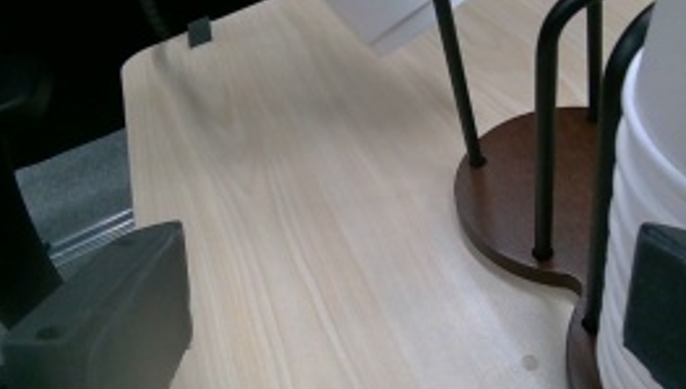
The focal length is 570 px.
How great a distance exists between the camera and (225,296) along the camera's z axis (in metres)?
0.280

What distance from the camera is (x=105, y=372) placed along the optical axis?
67 millimetres

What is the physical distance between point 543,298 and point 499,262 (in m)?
0.025

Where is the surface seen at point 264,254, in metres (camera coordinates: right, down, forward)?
(-0.040, 0.031, 0.293)

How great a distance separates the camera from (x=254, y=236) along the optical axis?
305mm

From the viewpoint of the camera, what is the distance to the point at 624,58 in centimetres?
13.7

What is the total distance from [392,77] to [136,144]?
185 mm

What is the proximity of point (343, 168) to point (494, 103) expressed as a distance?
96 mm

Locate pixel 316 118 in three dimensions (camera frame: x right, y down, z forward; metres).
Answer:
(-0.016, -0.048, 0.365)

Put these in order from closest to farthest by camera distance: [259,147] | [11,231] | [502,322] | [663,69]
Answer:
[663,69] → [502,322] → [259,147] → [11,231]

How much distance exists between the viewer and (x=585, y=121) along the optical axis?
0.929ft

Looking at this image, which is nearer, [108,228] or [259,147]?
[259,147]

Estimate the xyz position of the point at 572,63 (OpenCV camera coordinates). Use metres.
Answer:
(0.136, -0.077, 0.335)

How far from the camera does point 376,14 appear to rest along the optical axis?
28.0cm

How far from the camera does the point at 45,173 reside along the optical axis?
66.42 inches

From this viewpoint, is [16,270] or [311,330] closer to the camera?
[311,330]

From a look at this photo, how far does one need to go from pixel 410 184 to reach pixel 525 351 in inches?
4.40

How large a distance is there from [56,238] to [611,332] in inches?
60.01

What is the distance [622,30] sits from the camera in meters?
0.347

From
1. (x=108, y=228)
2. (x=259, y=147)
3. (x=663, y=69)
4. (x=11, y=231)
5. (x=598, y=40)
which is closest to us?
(x=663, y=69)

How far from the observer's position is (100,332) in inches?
2.62

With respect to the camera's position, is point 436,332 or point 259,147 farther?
point 259,147

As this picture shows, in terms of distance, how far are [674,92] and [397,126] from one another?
23.7 centimetres
